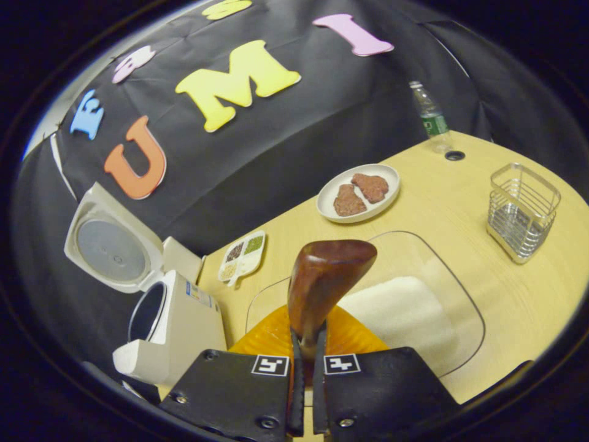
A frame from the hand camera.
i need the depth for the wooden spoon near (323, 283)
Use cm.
7.3 cm

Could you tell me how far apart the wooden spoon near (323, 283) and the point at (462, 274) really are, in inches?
9.3 in

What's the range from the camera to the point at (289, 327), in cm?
10.0 cm

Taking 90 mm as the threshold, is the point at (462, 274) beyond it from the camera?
yes

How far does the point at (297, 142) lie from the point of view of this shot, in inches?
22.2 in

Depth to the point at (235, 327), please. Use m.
0.327 m

